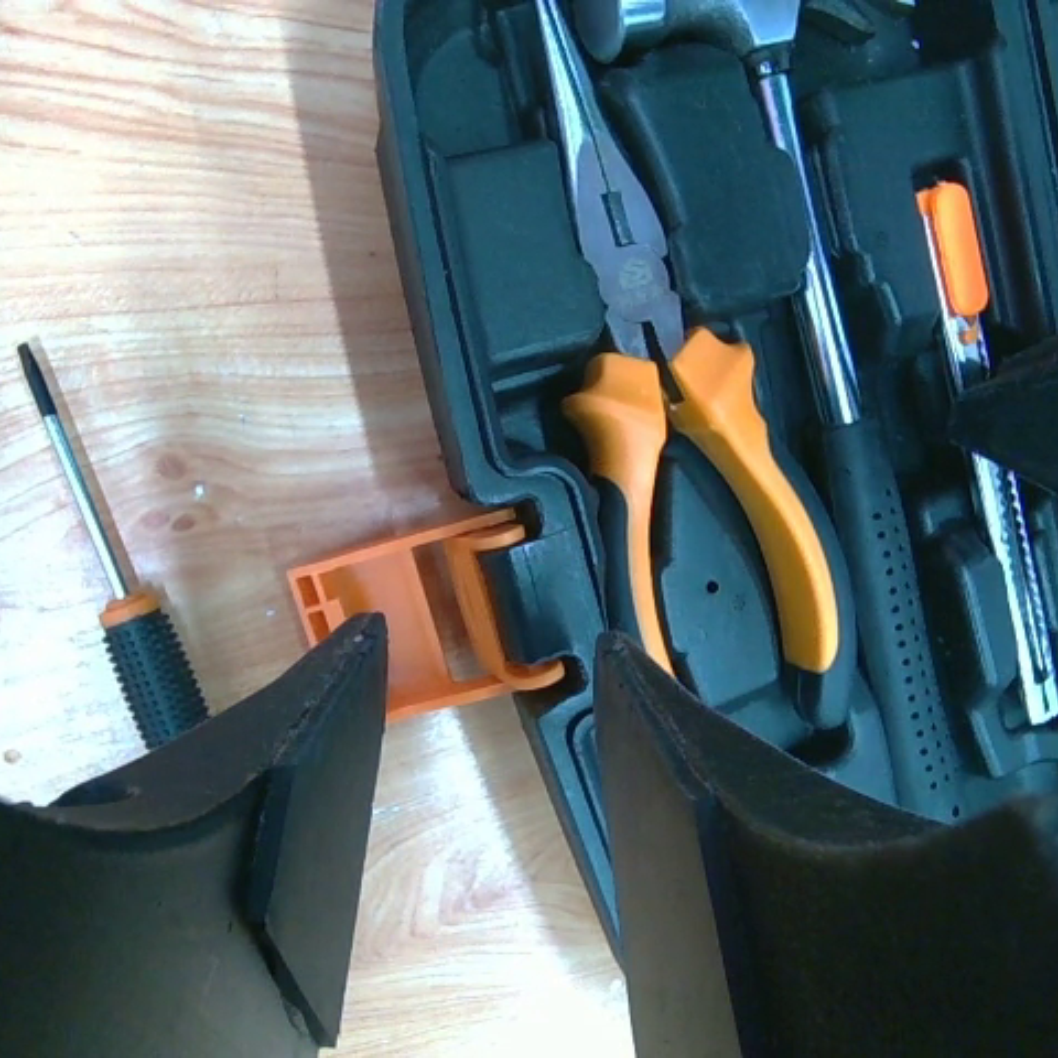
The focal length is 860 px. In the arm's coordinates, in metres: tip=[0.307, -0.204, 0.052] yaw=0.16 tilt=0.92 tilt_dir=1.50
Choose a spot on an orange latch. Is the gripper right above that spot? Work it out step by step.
Orange latch: at (378, 574)
Spot straight below the gripper: (444, 626)
Error right in the image ≈ -0.015 m
Error up in the image ≈ 0.010 m
Image right, in the arm's axes = (cos(yaw), sin(yaw)) = (cos(0.16), sin(0.16)) = (0.987, 0.159)
Image up, in the arm's axes = (-sin(yaw), cos(yaw)) = (-0.159, 0.987)
Move = error right × image right + error up × image up = -0.015 × (0.987, 0.159) + 0.010 × (-0.159, 0.987) = (-0.016, 0.007) m
Target = tip + move = (0.307, -0.204) + (-0.016, 0.007) = (0.291, -0.197) m
Length of the move = √((-0.016)² + 0.007²) = 0.017 m
Lined up (within 0.02 m)? 0.017 < 0.02, so yes
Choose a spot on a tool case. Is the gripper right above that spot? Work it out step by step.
Tool case: at (1043, 104)
Spot straight below the gripper: (444, 626)
Error right in the image ≈ 0.129 m
Error up in the image ≈ 0.119 m
Image right, in the arm's axes = (cos(yaw), sin(yaw)) = (cos(0.16), sin(0.16)) = (0.987, 0.159)
Image up, in the arm's axes = (-sin(yaw), cos(yaw)) = (-0.159, 0.987)
Move = error right × image right + error up × image up = 0.129 × (0.987, 0.159) + 0.119 × (-0.159, 0.987) = (0.108, 0.138) m
Target = tip + move = (0.307, -0.204) + (0.108, 0.138) = (0.415, -0.066) m
Length of the move = √(0.108² + 0.138²) = 0.175 m
Lined up (within 0.02 m)? 0.175 ≥ 0.02, so no
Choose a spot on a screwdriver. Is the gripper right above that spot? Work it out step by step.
Screwdriver: at (157, 682)
Spot straight below the gripper: (444, 626)
Error right in the image ≈ -0.056 m
Error up in the image ≈ -0.011 m
Image right, in the arm's axes = (cos(yaw), sin(yaw)) = (cos(0.16), sin(0.16)) = (0.987, 0.159)
Image up, in the arm's axes = (-sin(yaw), cos(yaw)) = (-0.159, 0.987)
Move = error right × image right + error up × image up = -0.056 × (0.987, 0.159) + (-0.011) × (-0.159, 0.987) = (-0.054, -0.020) m
Target = tip + move = (0.307, -0.204) + (-0.054, -0.020) = (0.253, -0.224) m
Length of the move = √((-0.054)² + (-0.020)²) = 0.058 m
Lined up (within 0.02 m)? 0.058 ≥ 0.02, so no
